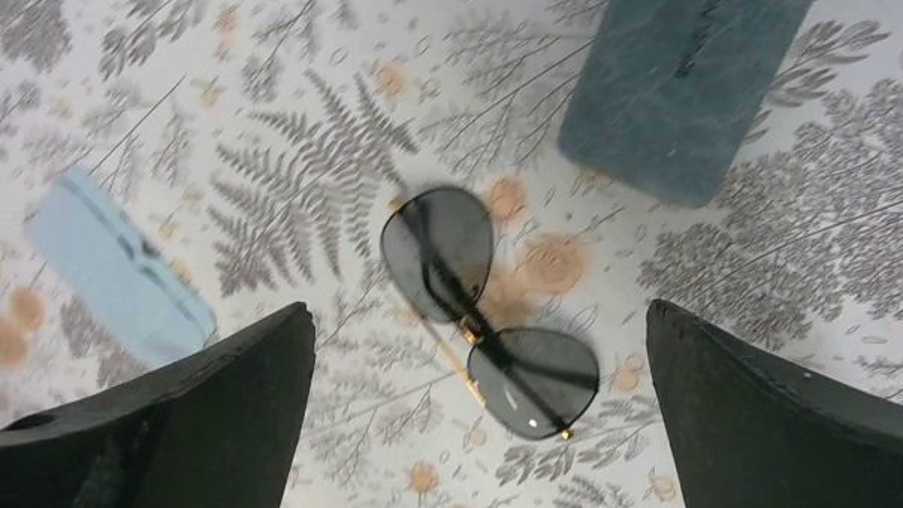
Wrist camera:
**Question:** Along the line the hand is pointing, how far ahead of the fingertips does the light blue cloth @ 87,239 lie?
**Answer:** about 15.8 centimetres

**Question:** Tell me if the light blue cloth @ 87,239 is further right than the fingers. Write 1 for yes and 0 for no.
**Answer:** 0

